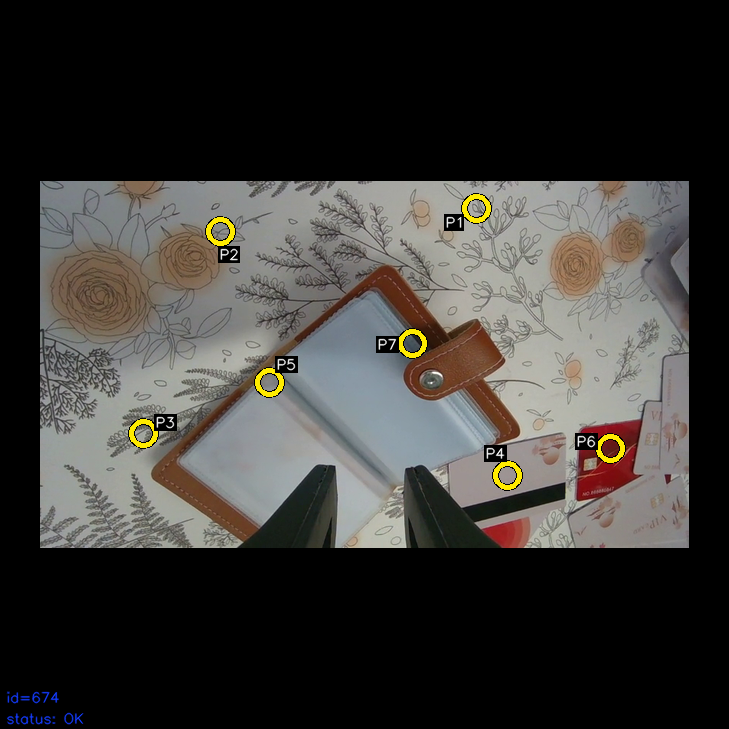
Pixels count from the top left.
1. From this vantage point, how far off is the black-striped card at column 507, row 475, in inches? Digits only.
8.4
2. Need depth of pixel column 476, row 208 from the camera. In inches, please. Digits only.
7.2
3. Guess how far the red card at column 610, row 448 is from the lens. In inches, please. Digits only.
9.1
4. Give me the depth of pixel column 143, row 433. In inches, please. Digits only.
6.4
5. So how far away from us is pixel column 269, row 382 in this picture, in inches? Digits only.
6.3
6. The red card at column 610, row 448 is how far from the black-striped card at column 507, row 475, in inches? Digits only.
3.3
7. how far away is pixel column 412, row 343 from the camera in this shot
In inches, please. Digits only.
5.6
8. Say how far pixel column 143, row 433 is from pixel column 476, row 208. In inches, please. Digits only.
8.3
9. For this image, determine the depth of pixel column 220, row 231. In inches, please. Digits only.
6.2
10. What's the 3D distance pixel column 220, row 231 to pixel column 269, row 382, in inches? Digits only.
3.0
